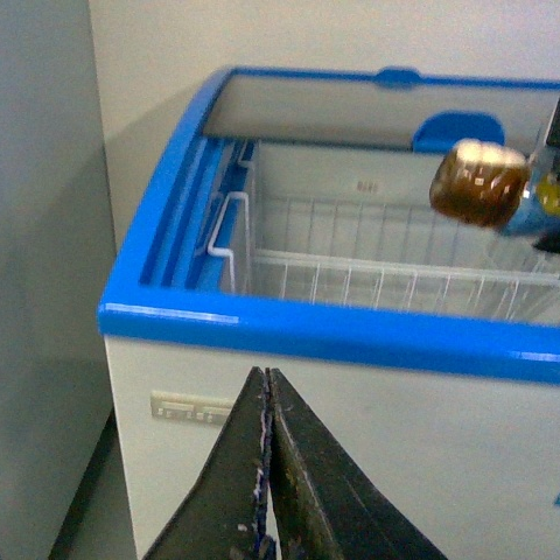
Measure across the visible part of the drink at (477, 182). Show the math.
Physical size ~ 5.6 cm
Opposite edges: (439, 167), (520, 199)
Size in pixels = sqrt((520 - 439)**2 + (199 - 167)**2) = 87 px
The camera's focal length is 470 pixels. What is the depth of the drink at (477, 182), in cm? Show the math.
Distance = focal length * physical size / size in pixels = 470 * 5.6 / 87 = 30.3 cm
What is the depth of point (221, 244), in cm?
42.2
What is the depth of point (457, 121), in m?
0.42
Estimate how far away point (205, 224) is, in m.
0.43
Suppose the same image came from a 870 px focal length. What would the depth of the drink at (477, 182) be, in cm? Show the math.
Distance = focal length * physical size / size in pixels = 870 * 5.6 / 87 = 56.0 cm
